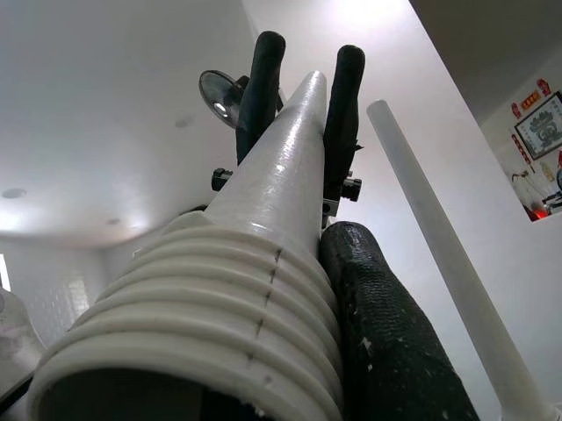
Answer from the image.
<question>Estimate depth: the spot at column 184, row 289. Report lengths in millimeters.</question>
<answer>The depth is 66 mm.</answer>
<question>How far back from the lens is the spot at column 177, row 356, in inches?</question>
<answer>It's 2.2 in away.</answer>
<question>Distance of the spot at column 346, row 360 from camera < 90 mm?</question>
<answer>Yes.</answer>
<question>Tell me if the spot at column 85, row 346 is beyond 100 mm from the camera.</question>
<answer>No.</answer>
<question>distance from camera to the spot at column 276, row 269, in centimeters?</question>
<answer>Around 6.7 cm.</answer>
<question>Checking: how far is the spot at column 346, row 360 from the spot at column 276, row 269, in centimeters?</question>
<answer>Around 2.1 cm, point to point.</answer>
